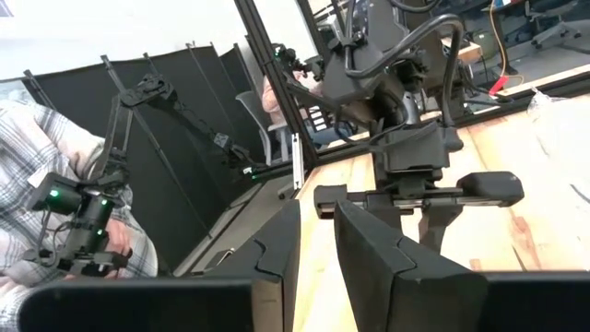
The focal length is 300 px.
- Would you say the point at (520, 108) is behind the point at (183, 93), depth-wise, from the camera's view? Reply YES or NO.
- NO
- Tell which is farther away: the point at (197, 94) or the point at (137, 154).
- The point at (197, 94)
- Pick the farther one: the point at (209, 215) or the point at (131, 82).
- The point at (209, 215)
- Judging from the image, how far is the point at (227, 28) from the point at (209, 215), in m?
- 2.16 m
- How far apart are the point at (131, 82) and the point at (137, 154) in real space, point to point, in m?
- 0.64 m
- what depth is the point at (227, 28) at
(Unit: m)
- 3.49 m
